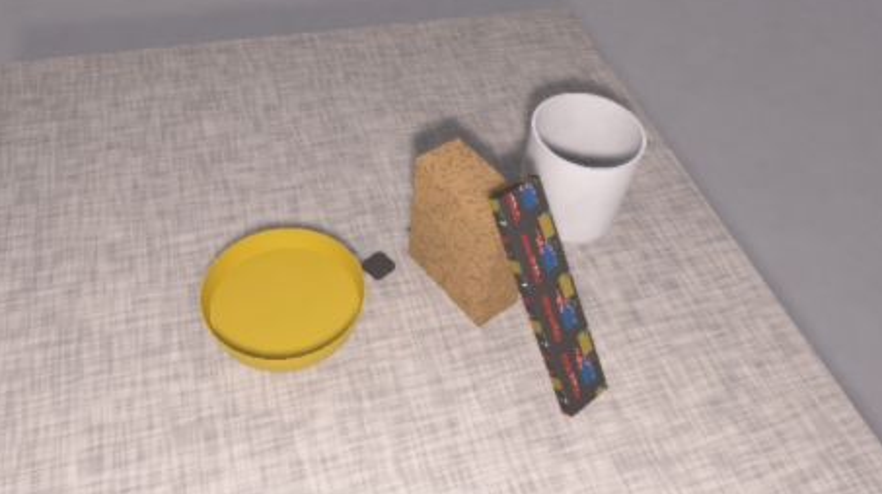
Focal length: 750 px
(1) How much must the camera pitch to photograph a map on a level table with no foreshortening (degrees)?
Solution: approximately 39 degrees
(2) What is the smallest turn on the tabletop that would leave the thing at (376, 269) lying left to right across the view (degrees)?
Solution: approximately 45 degrees
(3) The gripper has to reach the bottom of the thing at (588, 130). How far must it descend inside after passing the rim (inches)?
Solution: approximately 3.8 in
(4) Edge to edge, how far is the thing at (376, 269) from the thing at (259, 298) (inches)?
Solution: approximately 0.6 in
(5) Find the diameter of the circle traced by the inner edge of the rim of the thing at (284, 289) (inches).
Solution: approximately 5.1 in
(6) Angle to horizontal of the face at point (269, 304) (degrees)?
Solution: approximately 0 degrees
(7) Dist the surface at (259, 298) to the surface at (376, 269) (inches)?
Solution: approximately 4.1 in
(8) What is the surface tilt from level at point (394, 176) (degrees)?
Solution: approximately 0 degrees
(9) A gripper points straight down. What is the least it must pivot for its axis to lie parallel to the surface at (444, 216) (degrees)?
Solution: approximately 0 degrees
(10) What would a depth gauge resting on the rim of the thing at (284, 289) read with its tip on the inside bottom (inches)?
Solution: approximately 0.8 in
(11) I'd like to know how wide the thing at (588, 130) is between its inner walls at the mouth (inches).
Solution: approximately 3.9 in
